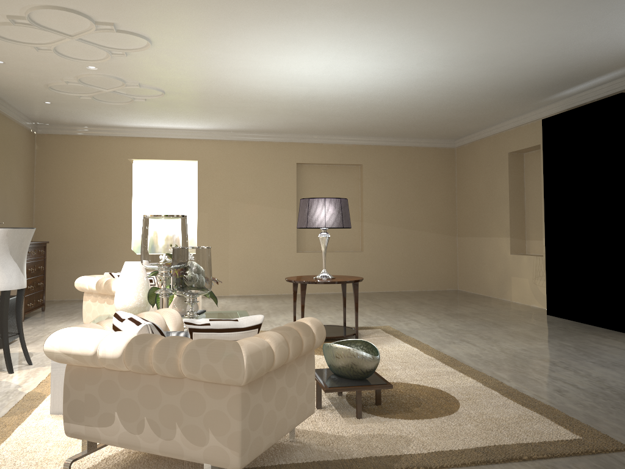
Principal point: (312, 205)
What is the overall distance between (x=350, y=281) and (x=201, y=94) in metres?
2.71

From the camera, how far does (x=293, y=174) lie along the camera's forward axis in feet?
26.4

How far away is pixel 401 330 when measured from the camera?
4952 millimetres

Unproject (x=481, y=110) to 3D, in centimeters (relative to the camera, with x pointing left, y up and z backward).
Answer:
(-205, 114, -653)

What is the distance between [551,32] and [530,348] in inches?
93.9

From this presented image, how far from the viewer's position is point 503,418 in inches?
101

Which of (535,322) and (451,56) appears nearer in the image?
(451,56)

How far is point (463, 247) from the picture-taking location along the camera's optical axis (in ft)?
27.3

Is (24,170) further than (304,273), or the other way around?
(304,273)

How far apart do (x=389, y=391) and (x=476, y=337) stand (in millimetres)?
1890

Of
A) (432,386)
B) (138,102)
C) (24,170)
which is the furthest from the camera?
(24,170)

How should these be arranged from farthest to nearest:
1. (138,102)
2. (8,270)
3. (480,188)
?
1. (480,188)
2. (138,102)
3. (8,270)

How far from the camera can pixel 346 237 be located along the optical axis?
831cm

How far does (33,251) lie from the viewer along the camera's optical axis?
5.87 metres

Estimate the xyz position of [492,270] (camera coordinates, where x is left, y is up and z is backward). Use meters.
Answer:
(-2.49, -0.90, -7.49)

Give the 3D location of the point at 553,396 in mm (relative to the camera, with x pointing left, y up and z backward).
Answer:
(-1317, -1042, -2956)

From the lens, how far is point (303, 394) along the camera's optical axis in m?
2.09

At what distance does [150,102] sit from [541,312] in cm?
498

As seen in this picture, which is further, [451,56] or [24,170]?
[24,170]

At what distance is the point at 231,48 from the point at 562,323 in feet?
13.2

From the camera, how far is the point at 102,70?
4.90 metres

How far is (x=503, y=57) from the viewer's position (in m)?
4.54

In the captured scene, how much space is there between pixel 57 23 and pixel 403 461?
140 inches
